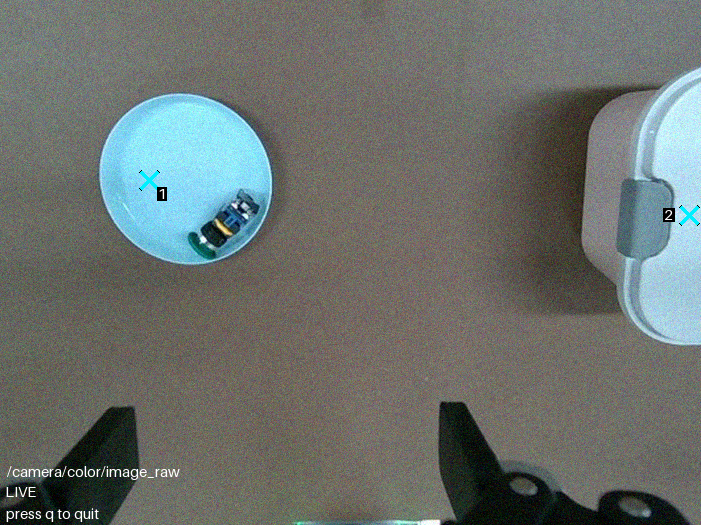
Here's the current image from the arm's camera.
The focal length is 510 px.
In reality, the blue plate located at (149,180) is 7 inches wide.
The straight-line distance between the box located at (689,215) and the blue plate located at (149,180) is 20 inches.
